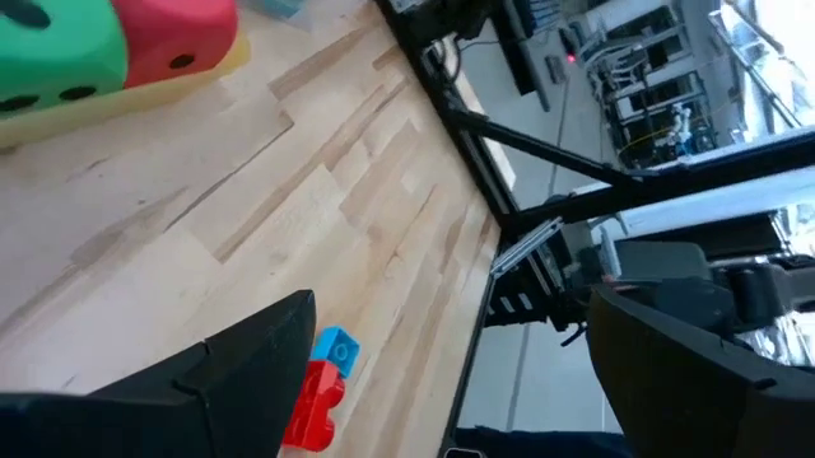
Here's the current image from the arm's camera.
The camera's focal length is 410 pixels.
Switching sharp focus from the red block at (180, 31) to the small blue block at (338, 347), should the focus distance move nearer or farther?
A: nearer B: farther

B

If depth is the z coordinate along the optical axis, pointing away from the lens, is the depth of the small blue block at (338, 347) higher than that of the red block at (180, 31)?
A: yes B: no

A

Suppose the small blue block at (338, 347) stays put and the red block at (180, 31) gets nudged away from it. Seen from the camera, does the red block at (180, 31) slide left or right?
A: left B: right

A

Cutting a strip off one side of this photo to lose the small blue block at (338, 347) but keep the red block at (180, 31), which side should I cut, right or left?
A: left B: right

B

